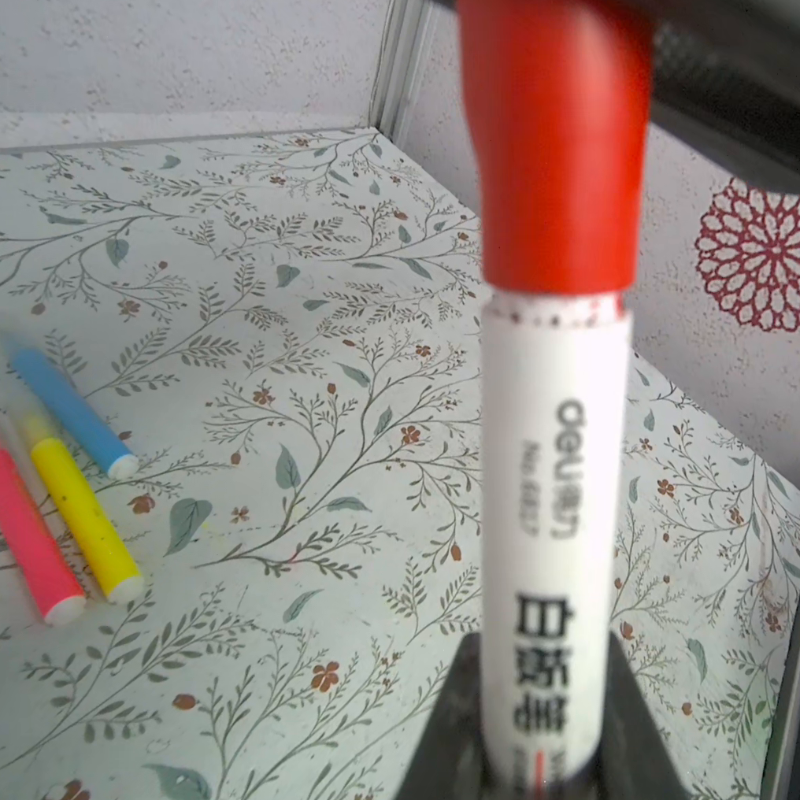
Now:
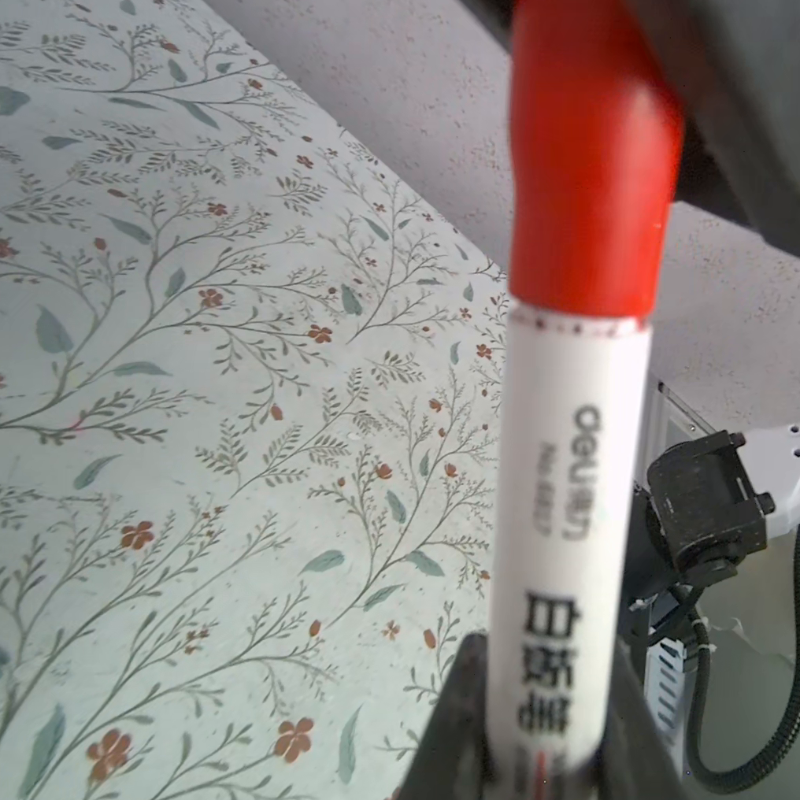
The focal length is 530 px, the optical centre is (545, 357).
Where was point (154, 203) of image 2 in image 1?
[375, 349]
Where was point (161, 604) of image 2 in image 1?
[336, 757]
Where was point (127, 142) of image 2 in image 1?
[361, 298]
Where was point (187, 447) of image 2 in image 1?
[375, 585]
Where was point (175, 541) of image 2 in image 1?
[356, 686]
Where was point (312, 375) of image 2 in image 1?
hidden
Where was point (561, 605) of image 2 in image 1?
moved
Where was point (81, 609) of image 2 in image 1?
[271, 751]
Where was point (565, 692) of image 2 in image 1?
moved
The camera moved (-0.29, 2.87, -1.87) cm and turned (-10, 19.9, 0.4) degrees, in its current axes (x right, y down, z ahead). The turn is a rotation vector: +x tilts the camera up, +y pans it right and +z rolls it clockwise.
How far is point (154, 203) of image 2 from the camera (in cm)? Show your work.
Match in image 1: (375, 349)
Lens distortion: small, but non-square pixels can throw off triangulation
Estimated depth: about 38.9 cm
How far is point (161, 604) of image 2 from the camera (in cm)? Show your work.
Match in image 1: (336, 757)
Lens distortion: small, but non-square pixels can throw off triangulation
Estimated depth: about 25.9 cm
